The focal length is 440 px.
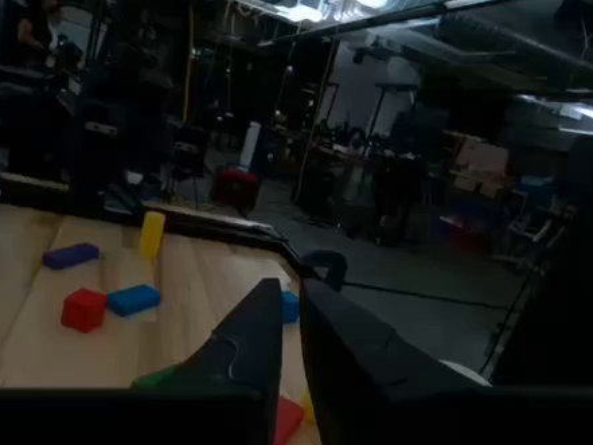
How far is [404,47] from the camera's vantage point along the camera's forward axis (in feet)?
17.163

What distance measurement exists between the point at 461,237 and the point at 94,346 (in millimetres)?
5472

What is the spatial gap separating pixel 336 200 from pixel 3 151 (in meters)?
4.266

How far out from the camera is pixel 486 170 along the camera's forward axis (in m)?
5.240

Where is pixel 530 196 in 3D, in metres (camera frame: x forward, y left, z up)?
(5.227, -2.639, 0.291)

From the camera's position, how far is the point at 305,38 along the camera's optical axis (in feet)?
16.691

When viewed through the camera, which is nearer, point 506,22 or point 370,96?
point 506,22

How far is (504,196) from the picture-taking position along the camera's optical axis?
5377 millimetres

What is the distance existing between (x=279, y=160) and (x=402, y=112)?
1.547 metres

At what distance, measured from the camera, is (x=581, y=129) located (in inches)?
201.11

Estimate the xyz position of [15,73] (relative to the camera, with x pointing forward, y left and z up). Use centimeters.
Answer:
(94.9, 65.7, 35.0)

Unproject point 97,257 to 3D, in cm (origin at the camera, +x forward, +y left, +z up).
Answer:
(56.1, 26.8, -4.7)

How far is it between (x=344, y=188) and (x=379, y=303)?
207.0 centimetres

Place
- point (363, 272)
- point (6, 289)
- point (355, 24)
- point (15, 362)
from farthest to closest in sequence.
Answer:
point (355, 24) > point (363, 272) > point (6, 289) > point (15, 362)

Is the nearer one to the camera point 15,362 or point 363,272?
point 15,362

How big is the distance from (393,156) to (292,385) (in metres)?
4.717

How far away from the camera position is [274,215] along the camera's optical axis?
4.596 meters

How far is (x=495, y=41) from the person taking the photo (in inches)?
193.51

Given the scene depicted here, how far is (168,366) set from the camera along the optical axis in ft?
1.293

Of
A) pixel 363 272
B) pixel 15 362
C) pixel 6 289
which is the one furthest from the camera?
pixel 363 272

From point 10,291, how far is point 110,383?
17.5 cm

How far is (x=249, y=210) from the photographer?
452.5 cm
